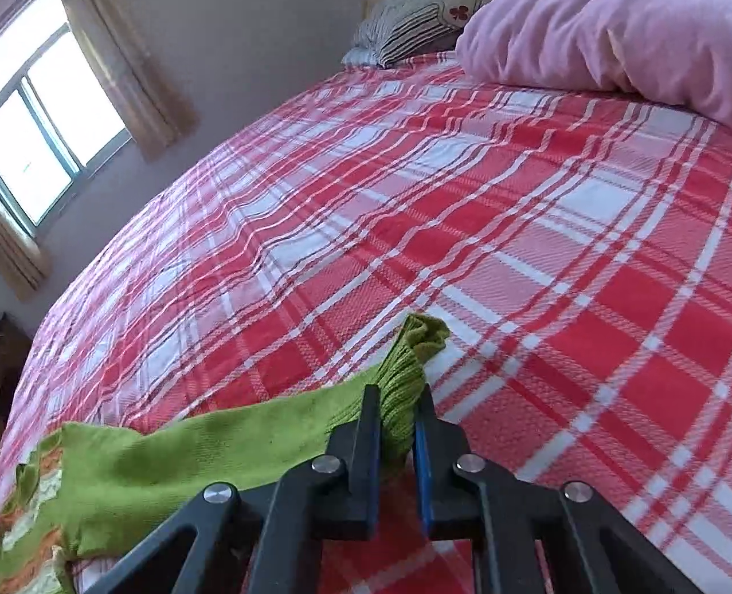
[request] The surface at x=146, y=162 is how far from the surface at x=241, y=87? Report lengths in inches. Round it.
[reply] 26 inches
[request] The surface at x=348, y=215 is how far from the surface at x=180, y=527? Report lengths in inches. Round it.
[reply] 11 inches
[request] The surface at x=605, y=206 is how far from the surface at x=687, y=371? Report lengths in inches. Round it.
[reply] 5 inches
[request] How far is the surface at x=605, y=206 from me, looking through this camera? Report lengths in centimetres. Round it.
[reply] 19 centimetres
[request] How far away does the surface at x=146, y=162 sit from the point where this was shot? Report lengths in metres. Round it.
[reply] 1.58 metres
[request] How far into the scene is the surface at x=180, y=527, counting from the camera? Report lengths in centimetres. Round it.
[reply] 5 centimetres
